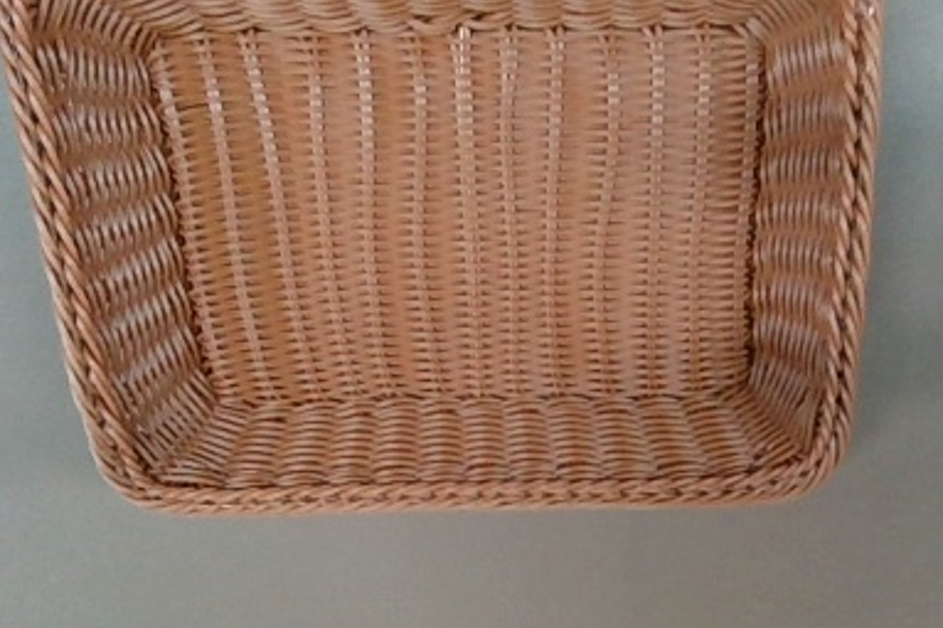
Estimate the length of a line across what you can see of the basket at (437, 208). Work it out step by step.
Actual span ≈ 34.3 cm
Edges: (35, 210), (870, 210)
Span in pixels = 870 − 35 = 835 px
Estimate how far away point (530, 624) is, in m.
0.54
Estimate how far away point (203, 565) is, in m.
0.52
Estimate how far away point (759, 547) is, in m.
0.53
